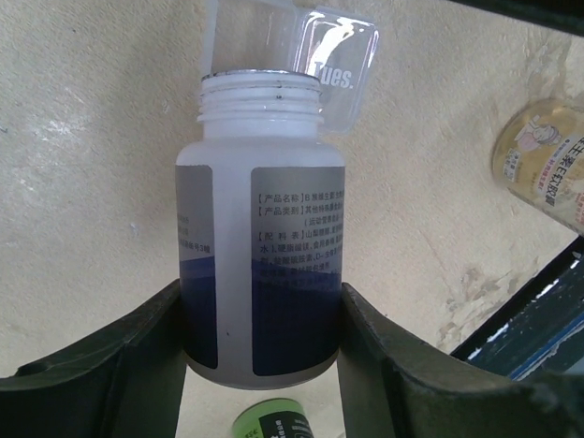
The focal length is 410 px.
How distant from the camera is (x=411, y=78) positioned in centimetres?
17.4

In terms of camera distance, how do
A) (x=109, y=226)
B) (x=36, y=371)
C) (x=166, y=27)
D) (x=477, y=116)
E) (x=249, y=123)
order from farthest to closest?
(x=477, y=116)
(x=109, y=226)
(x=166, y=27)
(x=249, y=123)
(x=36, y=371)

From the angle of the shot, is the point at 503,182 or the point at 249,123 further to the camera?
the point at 503,182

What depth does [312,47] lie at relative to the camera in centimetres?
15.4

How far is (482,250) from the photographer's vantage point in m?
0.245

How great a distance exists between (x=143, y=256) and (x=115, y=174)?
40mm

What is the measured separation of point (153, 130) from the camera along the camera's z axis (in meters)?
0.151

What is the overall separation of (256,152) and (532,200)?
157 millimetres

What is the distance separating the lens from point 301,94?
0.100m

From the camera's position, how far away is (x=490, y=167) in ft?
0.701

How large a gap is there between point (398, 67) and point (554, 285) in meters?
0.210

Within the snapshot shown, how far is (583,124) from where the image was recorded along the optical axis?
17.4 centimetres

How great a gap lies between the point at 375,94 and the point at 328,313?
0.102 meters

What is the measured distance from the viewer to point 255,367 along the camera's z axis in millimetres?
108

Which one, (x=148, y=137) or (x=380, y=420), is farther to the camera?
(x=148, y=137)

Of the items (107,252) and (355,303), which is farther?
(107,252)

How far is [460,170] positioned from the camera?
208 millimetres

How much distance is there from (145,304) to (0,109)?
0.085 meters

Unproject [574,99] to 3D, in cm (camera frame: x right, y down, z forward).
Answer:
(14.4, -6.1, 20.8)

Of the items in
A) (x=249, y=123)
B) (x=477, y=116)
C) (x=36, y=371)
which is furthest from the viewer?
(x=477, y=116)

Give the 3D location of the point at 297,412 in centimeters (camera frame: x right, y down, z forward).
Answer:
(0.3, 12.2, 25.5)

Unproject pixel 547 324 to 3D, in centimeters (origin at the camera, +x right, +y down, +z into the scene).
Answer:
(19.1, 7.8, 30.2)
